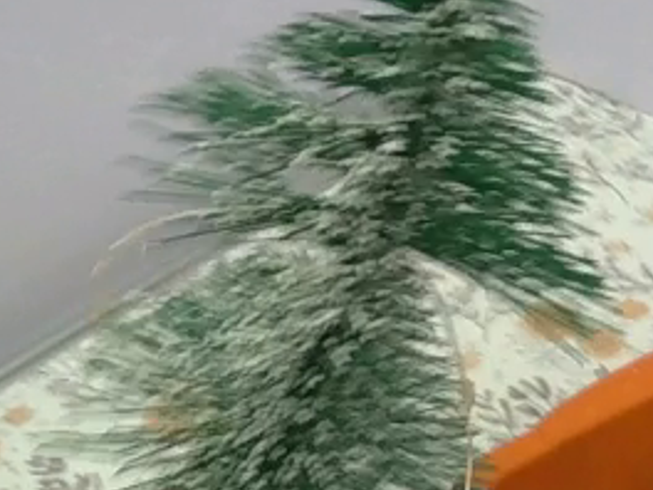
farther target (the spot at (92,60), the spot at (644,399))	the spot at (92,60)
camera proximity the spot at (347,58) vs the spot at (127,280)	the spot at (347,58)
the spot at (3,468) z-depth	64 cm
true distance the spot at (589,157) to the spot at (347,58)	69 cm
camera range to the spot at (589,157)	81 cm
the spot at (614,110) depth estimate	86 cm
